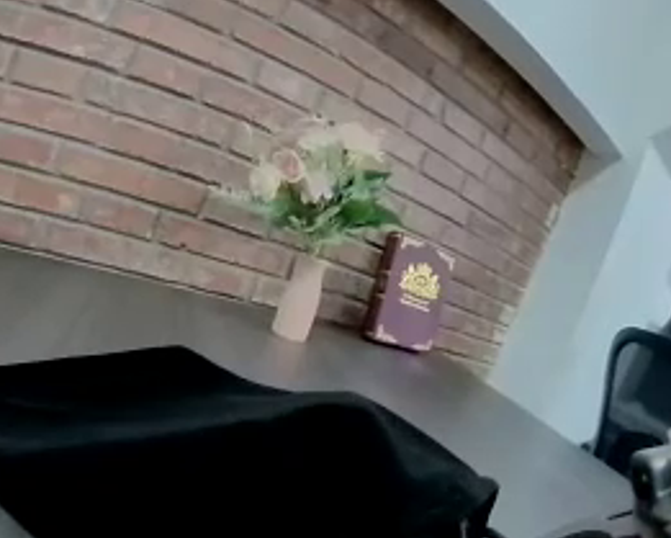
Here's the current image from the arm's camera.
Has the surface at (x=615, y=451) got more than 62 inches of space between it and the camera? no
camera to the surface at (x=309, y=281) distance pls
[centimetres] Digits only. 59.9
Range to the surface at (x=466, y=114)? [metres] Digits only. 0.825
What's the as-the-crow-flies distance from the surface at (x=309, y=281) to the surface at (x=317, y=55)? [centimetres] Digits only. 41.3
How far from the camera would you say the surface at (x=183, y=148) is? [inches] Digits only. 25.0
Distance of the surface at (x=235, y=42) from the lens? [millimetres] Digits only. 628
